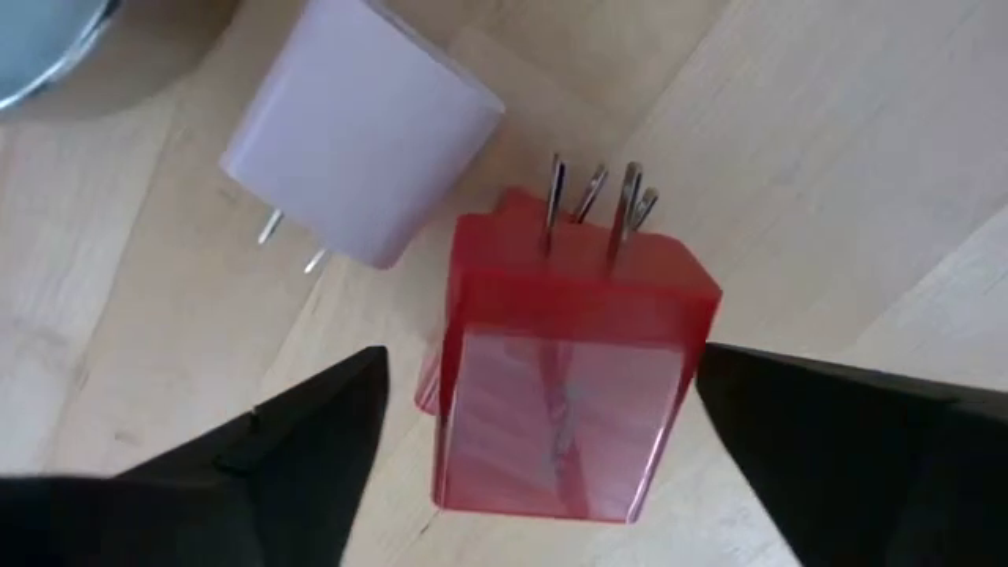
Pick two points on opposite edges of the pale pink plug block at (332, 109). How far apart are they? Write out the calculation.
Physical span ≈ 3.9 cm
Edges: (272, 64), (444, 194)
Span in pixels = sqrt((444 - 272)^2 + (194 - 64)^2) = 216 px
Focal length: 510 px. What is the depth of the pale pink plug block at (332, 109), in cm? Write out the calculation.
Depth = focal length * physical span / span in pixels = 510 * 3.9 / 216 = 9.2 cm
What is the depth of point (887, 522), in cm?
6.4
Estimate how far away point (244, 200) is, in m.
0.13
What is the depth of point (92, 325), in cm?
14.8
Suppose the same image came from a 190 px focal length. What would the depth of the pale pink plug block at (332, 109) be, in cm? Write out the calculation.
Depth = focal length * physical span / span in pixels = 190 * 3.9 / 216 = 3.4 cm
